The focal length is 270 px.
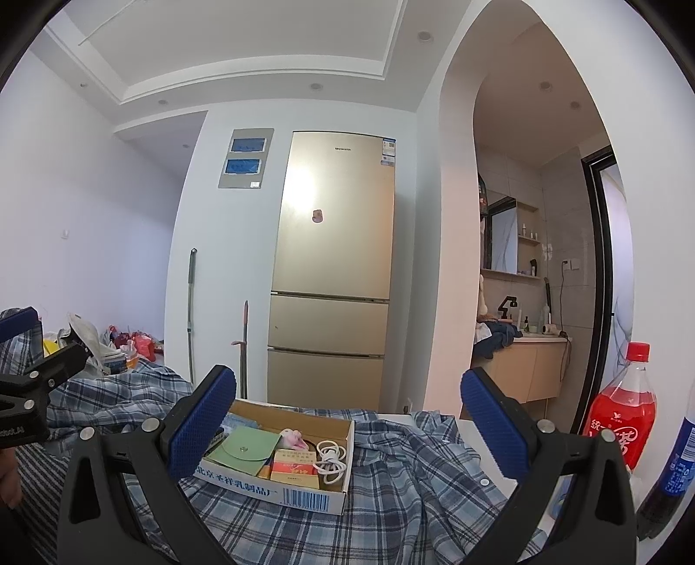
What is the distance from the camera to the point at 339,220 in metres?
1.17

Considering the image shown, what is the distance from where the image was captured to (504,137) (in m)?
1.58

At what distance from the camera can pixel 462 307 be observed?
1.27 m

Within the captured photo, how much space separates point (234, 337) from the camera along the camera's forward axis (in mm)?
1633

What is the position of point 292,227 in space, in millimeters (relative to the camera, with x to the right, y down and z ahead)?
(-241, -280, 1160)

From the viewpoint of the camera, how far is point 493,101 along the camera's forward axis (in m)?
1.25

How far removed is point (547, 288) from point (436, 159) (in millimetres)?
1391

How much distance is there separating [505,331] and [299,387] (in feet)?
3.56

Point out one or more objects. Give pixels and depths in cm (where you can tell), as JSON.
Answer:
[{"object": "white cable", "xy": [330, 459]}, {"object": "blue plaid shirt", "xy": [404, 491], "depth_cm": 25.4}, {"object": "shallow cardboard box", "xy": [278, 487], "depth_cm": 21.8}, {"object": "green pouch", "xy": [246, 448], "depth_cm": 28.9}, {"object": "dark blue bottle", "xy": [673, 470]}, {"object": "red soda bottle", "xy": [621, 413]}]

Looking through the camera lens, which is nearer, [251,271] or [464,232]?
[464,232]

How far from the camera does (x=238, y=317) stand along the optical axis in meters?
1.64

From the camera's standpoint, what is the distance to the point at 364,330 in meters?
1.16

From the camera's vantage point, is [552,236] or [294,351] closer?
[294,351]

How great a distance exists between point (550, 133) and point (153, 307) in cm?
458.5

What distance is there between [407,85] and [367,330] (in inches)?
66.37

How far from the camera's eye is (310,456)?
30.4 centimetres

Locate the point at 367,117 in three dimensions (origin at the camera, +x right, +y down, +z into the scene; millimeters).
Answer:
(160, -1320, 1731)

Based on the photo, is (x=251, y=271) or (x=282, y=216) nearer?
(x=282, y=216)
